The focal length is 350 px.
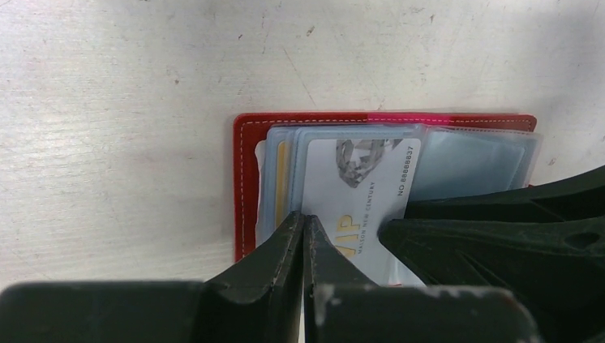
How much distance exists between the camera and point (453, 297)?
3.1 cm

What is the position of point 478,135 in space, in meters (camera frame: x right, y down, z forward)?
(0.091, -0.019, 0.178)

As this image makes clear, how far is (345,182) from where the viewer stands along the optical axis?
154mm

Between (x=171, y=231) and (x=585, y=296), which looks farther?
(x=171, y=231)

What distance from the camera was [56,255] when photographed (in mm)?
139

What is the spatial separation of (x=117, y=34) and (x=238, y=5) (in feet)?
0.131

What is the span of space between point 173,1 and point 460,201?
0.144 m

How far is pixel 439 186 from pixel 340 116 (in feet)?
0.230

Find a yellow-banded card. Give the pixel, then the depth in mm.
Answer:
(281, 196), 152 mm

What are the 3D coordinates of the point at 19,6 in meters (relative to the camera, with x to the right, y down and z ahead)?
(-0.082, -0.048, 0.105)

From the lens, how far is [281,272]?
0.083 m

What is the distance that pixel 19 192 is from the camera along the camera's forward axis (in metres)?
0.125

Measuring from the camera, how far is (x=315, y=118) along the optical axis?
0.490 ft

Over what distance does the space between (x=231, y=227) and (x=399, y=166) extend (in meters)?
0.081

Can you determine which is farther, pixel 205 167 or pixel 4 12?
pixel 205 167

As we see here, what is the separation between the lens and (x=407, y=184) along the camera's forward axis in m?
0.166

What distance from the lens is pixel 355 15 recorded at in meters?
0.137

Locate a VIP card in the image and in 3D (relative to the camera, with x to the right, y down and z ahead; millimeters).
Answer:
[355,188], at (24, 8, 157)

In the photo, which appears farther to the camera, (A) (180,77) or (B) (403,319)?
(A) (180,77)
